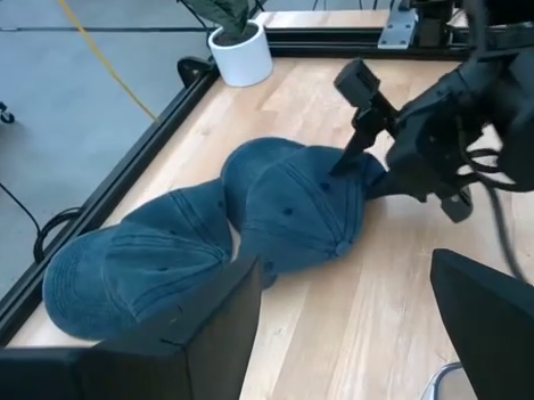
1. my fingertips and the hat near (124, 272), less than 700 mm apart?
yes
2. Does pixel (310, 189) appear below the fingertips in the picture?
no
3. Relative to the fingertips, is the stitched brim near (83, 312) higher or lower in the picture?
lower
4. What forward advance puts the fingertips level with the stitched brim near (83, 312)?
about 207 mm
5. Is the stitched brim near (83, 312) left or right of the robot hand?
left
